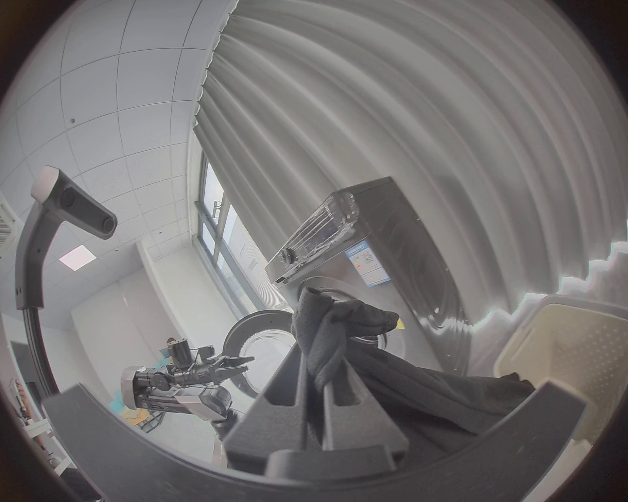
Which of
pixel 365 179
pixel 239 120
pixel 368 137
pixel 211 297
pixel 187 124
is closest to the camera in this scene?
pixel 368 137

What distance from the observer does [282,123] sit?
3.030 feet

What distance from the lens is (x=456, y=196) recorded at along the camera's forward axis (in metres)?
0.52

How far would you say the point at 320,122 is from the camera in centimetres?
74.8

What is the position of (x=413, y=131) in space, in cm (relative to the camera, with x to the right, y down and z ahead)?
(37.5, -45.3, 50.1)

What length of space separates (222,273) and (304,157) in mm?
3603

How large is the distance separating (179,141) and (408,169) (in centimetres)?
256.1

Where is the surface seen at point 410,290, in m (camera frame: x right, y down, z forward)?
(0.235, 0.098, 0.376)

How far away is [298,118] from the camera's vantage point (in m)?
0.78

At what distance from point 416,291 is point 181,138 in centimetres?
275.3

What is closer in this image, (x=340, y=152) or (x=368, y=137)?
(x=368, y=137)

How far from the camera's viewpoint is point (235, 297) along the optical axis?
11.922ft

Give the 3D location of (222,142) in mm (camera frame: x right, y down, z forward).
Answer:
(-797, -939, 1211)

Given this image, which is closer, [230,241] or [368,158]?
[368,158]

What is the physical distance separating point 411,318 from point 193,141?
2.83 metres

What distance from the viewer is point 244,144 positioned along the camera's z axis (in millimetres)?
1080

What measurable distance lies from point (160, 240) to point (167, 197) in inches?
47.53

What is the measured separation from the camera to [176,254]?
340.5cm

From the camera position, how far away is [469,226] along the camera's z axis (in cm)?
53.7

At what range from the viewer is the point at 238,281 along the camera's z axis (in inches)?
109.69

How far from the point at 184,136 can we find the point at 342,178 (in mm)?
2241

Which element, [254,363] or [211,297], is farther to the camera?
[211,297]

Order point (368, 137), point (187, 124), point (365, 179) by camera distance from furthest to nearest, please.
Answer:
1. point (187, 124)
2. point (365, 179)
3. point (368, 137)
